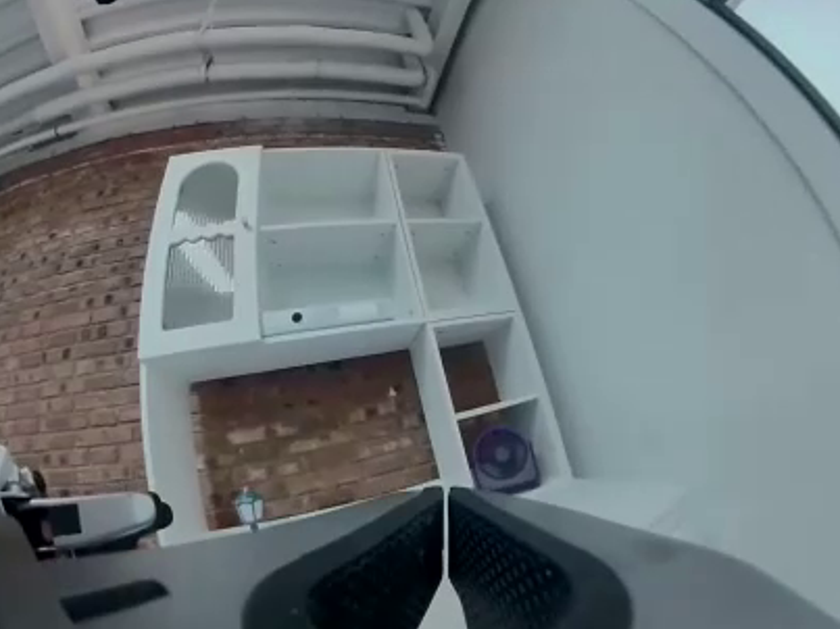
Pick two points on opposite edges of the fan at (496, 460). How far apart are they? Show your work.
Physical size ≈ 17.3 cm
Endpoints: (471, 466), (534, 452)
Size in the image = √((534 - 471)² + (466 - 452)²) = 65 px
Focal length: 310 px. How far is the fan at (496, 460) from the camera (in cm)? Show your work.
Distance from the camera = focal length × physical size / size in the image = 310 × 17.3 / 65 = 82.5 cm
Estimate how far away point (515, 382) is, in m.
0.966
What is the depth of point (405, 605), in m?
0.080
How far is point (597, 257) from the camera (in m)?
0.807
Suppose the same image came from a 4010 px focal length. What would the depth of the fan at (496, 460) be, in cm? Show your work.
Distance from the camera = focal length × physical size / size in the image = 4010 × 17.3 / 65 = 1067.3 cm
